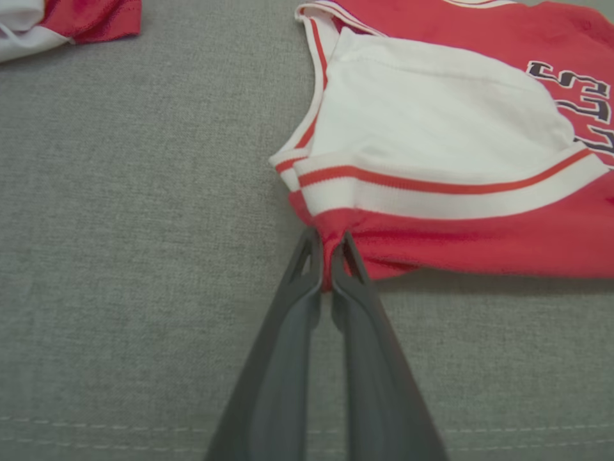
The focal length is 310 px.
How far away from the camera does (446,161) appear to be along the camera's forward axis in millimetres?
139

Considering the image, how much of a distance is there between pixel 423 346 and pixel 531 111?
0.132 m

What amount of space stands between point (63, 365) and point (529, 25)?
0.364 metres

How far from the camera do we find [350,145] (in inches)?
5.18

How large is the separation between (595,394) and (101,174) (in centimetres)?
23.0

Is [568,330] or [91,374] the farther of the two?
[568,330]

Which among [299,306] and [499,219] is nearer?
[299,306]

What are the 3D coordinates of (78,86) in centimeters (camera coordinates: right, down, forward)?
(-11.4, -7.2, 15.3)

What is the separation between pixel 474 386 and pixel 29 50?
0.256m

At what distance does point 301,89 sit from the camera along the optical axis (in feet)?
0.553

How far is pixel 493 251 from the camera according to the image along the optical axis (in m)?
0.124

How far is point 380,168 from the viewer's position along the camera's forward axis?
11.0cm

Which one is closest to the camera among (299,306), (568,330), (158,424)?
(299,306)

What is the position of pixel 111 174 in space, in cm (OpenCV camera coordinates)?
(-8.3, -2.4, 13.3)

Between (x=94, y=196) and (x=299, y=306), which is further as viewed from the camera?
(x=94, y=196)

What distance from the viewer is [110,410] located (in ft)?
0.354

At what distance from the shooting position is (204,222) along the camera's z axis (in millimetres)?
129

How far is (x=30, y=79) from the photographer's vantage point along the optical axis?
0.153 meters

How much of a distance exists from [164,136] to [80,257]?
0.063 metres

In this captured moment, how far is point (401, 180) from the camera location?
11.1 centimetres

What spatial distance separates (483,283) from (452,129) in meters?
0.076

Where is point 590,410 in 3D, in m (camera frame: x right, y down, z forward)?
(0.118, 0.075, 0.123)

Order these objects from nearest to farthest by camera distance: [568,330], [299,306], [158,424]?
[299,306], [158,424], [568,330]
